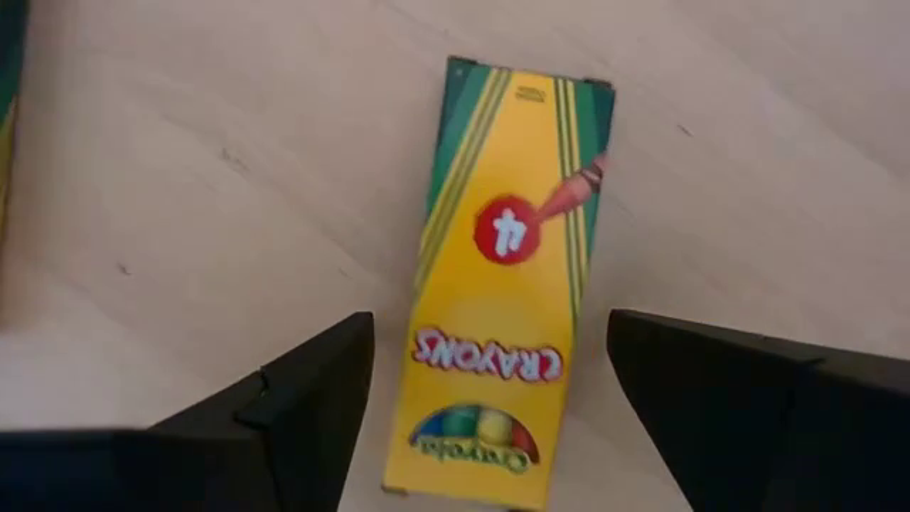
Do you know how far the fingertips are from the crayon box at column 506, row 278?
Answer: 17 millimetres
